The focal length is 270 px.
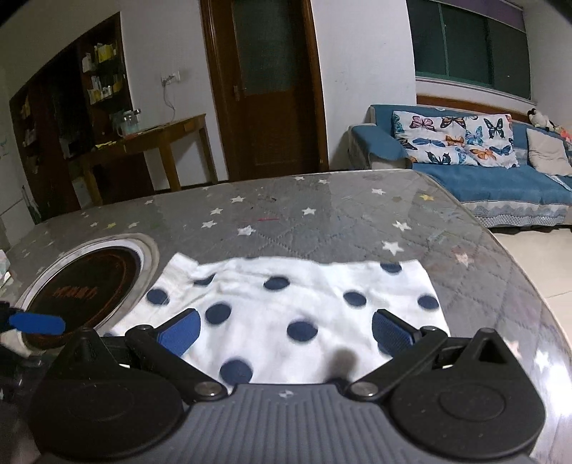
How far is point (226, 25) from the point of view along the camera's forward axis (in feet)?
5.608

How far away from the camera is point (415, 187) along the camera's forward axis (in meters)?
0.458

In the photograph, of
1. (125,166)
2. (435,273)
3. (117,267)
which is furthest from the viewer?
(125,166)

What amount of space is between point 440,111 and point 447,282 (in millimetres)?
2132

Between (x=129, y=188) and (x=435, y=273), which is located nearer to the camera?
(x=435, y=273)

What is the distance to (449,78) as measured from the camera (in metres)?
2.143

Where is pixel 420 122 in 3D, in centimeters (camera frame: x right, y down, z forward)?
(102.6, -96.3, 170.3)

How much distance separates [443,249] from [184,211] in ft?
1.420

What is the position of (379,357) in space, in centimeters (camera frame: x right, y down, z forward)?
(6.4, 7.5, 16.4)

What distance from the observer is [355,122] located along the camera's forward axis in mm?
2003

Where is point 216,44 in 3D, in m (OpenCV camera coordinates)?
(-0.593, -1.721, 1.707)

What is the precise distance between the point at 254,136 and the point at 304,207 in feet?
7.252

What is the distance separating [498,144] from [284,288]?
8.035 feet

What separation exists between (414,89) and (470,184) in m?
1.054

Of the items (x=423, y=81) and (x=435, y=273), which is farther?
(x=423, y=81)

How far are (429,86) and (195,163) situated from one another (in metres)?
2.478

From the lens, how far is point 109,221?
19.69 inches

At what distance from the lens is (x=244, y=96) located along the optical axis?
85.80 inches

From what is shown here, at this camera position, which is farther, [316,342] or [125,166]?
[125,166]

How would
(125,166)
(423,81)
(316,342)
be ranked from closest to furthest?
(316,342)
(423,81)
(125,166)

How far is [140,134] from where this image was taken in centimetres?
139.0

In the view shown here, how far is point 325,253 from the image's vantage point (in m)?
0.314

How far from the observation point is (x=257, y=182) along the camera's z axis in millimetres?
551
